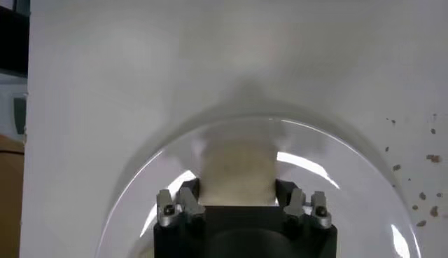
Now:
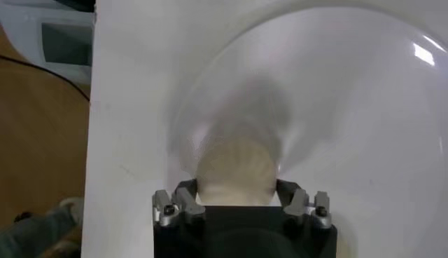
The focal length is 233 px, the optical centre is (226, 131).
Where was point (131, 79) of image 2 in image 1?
[63, 192]
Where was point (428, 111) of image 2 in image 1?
[349, 197]
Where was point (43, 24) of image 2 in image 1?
[15, 99]
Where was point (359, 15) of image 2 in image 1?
[266, 120]
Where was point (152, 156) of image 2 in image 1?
out of view
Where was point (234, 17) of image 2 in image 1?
[157, 125]
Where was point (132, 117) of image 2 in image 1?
[66, 229]
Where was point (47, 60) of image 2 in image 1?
[19, 132]
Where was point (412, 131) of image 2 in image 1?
[339, 217]
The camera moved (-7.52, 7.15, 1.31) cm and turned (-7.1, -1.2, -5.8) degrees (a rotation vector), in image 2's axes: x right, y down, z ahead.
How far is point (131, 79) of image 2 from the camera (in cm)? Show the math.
In image 1: (63, 192)
Lens distortion: small
Corrected for the turn = (63, 192) rotated by (7.1, 1.2, 5.8) degrees = (70, 146)
Parallax in y = 146 - 79 = 67 px
Pixels from centre = 146 - 131 = 15 px
Depth = (focal length · move down - pixels from centre · move ahead) / parallax = (233 · 7.15 - 15 · 1.31) / 67 = (1665.95 - 19.65) / 67 = 1646.3 / 67 = 24.6 cm
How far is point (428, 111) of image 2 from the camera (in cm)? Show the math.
In image 1: (349, 197)
Lens distortion: small
Corrected for the turn = (349, 197) rotated by (7.1, 1.2, 5.8) degrees = (346, 179)
Parallax in x = 346 - 428 = -82 px
Pixels from centre = 346 - 226 = 120 px
Depth = (focal length · move right - pixels from centre · move ahead) / parallax = (233 · (-7.52) - 120 · 1.31) / (-82) = (-1752.16 - 157.2) / (-82) = -1909.36 / (-82) = 23.3 cm
